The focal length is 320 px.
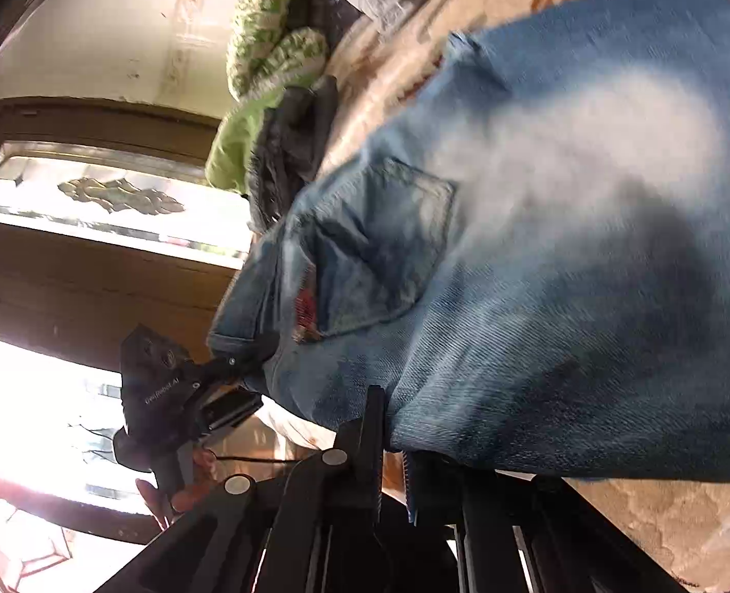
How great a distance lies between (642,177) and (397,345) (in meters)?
0.129

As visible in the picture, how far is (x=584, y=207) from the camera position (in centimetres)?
9.1

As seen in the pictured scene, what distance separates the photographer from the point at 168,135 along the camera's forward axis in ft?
3.107

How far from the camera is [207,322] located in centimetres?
96.2

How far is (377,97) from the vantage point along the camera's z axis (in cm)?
32.4

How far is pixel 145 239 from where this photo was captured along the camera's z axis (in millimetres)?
895

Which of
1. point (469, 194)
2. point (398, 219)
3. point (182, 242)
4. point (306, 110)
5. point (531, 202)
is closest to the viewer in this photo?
point (531, 202)

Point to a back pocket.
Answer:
(382, 246)

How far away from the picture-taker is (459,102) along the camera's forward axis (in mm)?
148

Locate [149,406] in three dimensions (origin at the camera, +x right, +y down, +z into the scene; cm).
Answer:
(-15.7, 7.6, 17.9)

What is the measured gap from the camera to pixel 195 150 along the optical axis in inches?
39.59

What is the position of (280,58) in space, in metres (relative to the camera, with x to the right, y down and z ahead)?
(-0.185, -0.493, 0.503)

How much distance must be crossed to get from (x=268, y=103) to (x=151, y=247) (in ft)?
2.273

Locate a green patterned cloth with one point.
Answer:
[274,46]

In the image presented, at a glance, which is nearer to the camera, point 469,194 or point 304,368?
point 469,194

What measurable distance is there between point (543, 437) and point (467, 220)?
0.101m

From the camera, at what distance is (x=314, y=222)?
0.217m

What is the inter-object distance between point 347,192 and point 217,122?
121.8 cm

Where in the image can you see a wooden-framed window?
(105, 200)

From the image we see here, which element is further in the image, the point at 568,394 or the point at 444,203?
the point at 444,203
